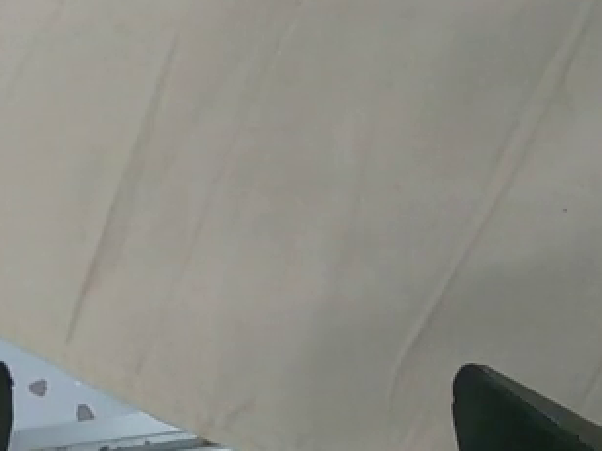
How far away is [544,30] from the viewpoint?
0.233 m

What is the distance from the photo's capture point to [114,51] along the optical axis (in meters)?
0.275

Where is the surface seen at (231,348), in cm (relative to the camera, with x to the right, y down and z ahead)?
(-2.6, 4.6, 28.5)

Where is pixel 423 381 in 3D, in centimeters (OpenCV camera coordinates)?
(4.2, 5.4, 26.5)

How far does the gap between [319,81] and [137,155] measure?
0.240 feet

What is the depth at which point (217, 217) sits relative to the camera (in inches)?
10.86

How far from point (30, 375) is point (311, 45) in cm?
18.4

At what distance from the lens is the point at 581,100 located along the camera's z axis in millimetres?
234

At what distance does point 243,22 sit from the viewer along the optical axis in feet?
0.850

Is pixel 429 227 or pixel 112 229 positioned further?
pixel 112 229

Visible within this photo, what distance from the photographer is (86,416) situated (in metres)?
0.317

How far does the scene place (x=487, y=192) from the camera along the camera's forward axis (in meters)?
0.247

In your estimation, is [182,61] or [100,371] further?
[100,371]

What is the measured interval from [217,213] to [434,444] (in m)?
0.112

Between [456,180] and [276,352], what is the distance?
89 millimetres

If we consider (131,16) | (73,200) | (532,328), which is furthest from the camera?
(73,200)

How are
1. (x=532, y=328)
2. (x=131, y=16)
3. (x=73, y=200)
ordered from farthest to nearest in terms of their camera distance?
(x=73, y=200)
(x=131, y=16)
(x=532, y=328)

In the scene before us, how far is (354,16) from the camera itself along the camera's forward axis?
0.248 m

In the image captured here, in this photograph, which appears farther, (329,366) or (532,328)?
(329,366)

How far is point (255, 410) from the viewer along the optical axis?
28.7 centimetres

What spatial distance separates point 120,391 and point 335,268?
0.352 ft

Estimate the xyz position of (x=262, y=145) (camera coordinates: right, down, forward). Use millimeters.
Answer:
(-13, -27, 266)

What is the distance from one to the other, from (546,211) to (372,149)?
2.25 inches
